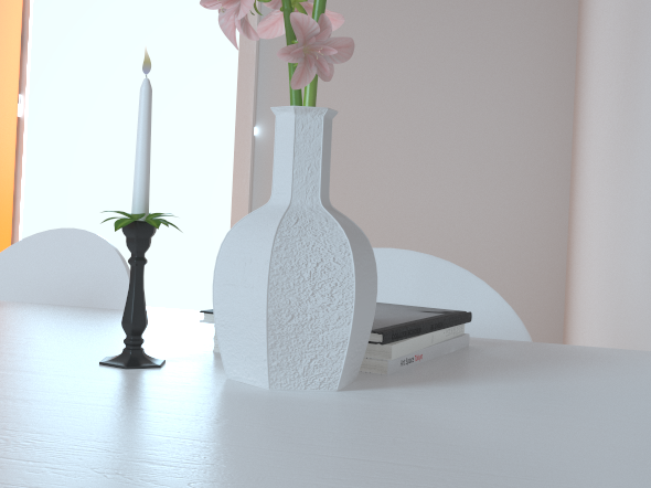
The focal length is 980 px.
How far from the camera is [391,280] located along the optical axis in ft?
4.49

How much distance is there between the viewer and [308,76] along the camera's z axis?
825 millimetres

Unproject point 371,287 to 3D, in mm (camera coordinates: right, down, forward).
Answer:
(40, 38, 874)

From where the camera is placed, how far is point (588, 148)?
269 centimetres

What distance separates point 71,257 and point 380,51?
2.18 meters

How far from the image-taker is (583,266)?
2.70m

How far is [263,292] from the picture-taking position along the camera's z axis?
80cm

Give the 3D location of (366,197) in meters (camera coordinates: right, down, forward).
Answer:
(0.15, -0.17, 3.51)

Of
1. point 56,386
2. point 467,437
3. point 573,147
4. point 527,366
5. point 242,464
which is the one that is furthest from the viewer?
point 573,147

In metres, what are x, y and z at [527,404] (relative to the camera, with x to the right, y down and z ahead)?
(0.17, 0.13, 0.83)

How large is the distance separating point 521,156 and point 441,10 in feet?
1.91

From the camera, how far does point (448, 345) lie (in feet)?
3.56

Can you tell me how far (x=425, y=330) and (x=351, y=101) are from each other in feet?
8.41

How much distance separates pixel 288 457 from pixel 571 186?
2.87 metres

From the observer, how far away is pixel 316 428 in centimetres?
69

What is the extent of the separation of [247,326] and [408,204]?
2.69m

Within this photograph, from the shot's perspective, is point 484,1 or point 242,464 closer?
point 242,464

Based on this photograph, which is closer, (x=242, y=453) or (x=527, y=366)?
(x=242, y=453)

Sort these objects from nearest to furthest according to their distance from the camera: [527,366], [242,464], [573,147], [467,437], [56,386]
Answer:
[242,464] < [467,437] < [56,386] < [527,366] < [573,147]

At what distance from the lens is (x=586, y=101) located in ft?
9.29

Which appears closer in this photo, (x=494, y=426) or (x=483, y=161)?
(x=494, y=426)

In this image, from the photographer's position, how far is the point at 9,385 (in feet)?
2.53

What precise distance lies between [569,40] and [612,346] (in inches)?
67.6
